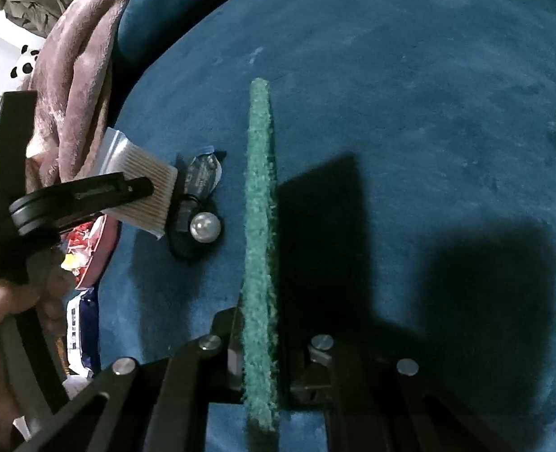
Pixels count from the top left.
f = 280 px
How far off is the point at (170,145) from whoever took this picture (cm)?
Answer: 30
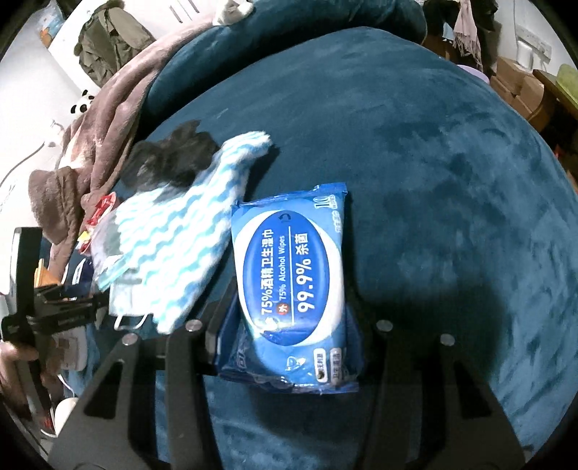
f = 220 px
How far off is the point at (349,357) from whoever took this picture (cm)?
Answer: 8
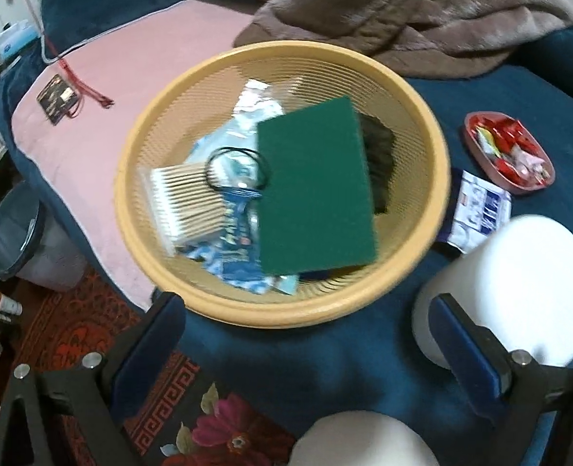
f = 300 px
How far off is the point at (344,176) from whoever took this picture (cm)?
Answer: 23
